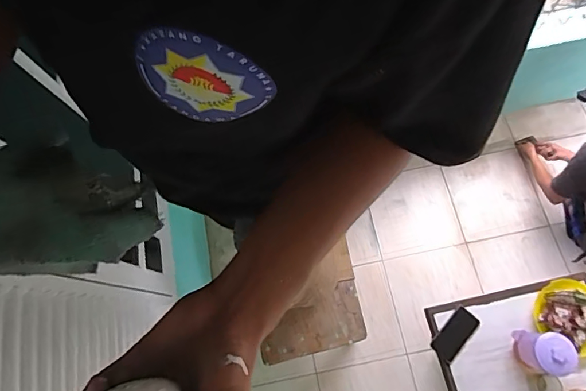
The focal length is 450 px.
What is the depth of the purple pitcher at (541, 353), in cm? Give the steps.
Opposite edges: (514, 351), (578, 355)
Physical size: about 18.1 cm
Apparent size = sqrt((578 - 514)^2 + (355 - 351)^2) = 64 px
Distance from the camera = focal length * physical size / apparent size = 450 * 18.1 / 64 = 127.3 cm
